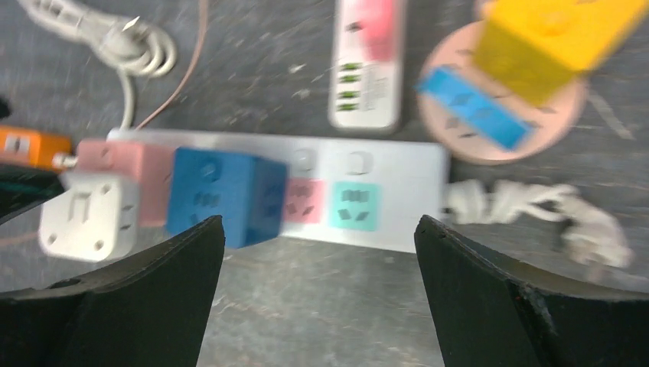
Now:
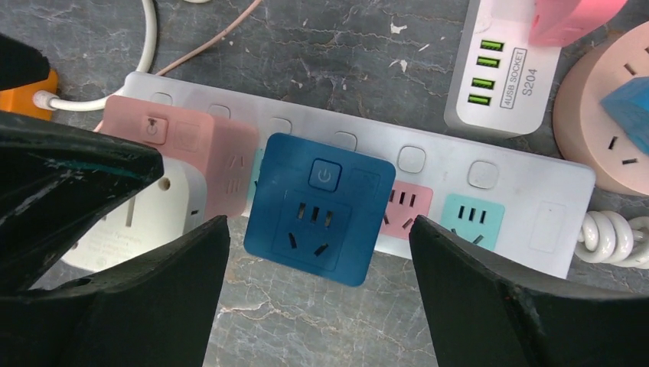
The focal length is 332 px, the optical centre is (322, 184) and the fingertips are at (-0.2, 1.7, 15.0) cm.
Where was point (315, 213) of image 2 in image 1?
[206, 198]
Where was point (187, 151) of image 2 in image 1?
[126, 168]
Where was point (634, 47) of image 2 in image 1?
[449, 50]
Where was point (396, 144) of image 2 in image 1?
[291, 149]
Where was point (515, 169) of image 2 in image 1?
[382, 154]
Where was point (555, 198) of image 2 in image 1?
[417, 173]
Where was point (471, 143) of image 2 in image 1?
[345, 139]
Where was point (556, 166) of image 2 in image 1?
[412, 147]
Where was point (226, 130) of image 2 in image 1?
[155, 152]
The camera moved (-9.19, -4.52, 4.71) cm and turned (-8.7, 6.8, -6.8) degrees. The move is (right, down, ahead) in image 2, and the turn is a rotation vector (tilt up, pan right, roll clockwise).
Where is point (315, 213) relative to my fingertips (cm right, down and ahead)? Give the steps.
Same point in image 1: (206, 198)
Lens distortion: small
With the camera's turn undone = (206, 198) rotated by (8.7, -6.8, 6.8) degrees = (161, 130)
Disparity in x = 161 - 315 = -154 px
Pixels from centre = 161 - 322 = -161 px
Depth = (focal length × move right - pixels from centre × move ahead) / disparity = (332 × (-9.19) - (-161) × 4.71) / (-154) = (-3051.08 - (-758.31)) / (-154) = -2292.77 / (-154) = 14.9 cm
Right of the camera = (x - centre x) × depth / focal length = (315 - 322) × 14.9 / 332 = -0.3 cm
Down from the camera = (y - centre y) × depth / focal length = (213 - 184) × 14.9 / 332 = 1.3 cm
Offset = (right, down, depth) - fingertips = (-0.3, 1.3, 14.9) - (-0.2, 1.7, 15.0) = (-0.1, -0.4, -0.1) cm
Would the fingertips close on that exact spot? yes
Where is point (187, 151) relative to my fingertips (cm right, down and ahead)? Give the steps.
Same point in image 1: (126, 168)
Lens distortion: small
With the camera's turn undone = (126, 168) rotated by (8.7, -6.8, 6.8) degrees = (69, 85)
Disparity in x = 69 - 187 = -118 px
Pixels from centre = 69 - 322 = -253 px
Depth = (focal length × move right - pixels from centre × move ahead) / disparity = (332 × (-9.19) - (-253) × 4.71) / (-118) = (-3051.08 - (-1191.63)) / (-118) = -1859.45 / (-118) = 15.8 cm
Right of the camera = (x - centre x) × depth / focal length = (187 - 322) × 15.8 / 332 = -6.4 cm
Down from the camera = (y - centre y) × depth / focal length = (151 - 184) × 15.8 / 332 = -1.6 cm
Offset = (right, down, depth) - fingertips = (-6.4, -1.6, 15.8) - (-0.2, 1.7, 15.0) = (-6.2, -3.3, 0.8) cm
Would the fingertips close on that exact spot? no
